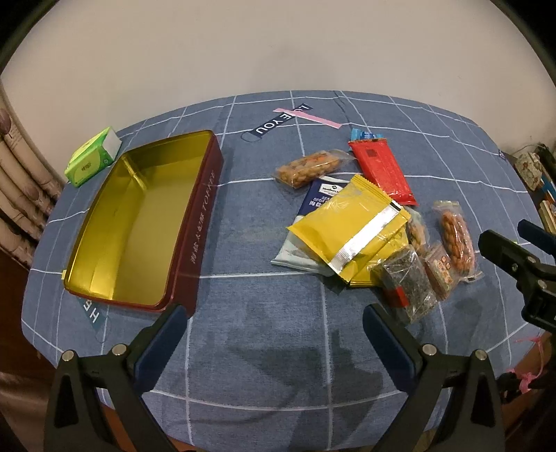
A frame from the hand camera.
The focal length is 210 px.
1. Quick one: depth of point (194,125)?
Somewhere near 358 millimeters.
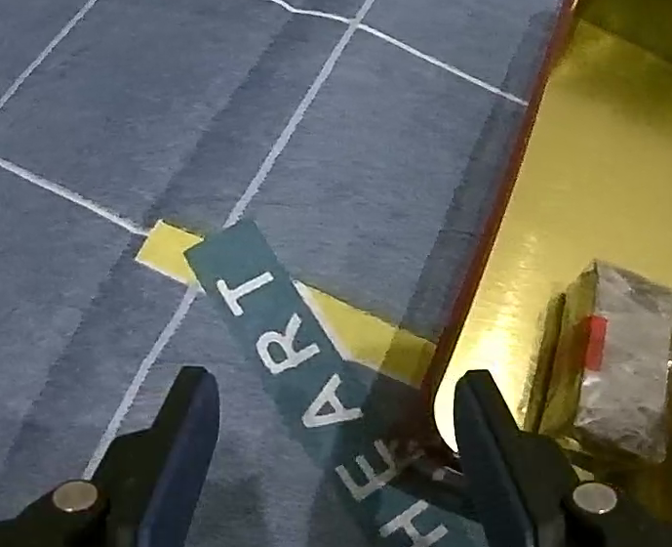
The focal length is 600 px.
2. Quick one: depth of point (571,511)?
Somewhere near 74 millimeters.
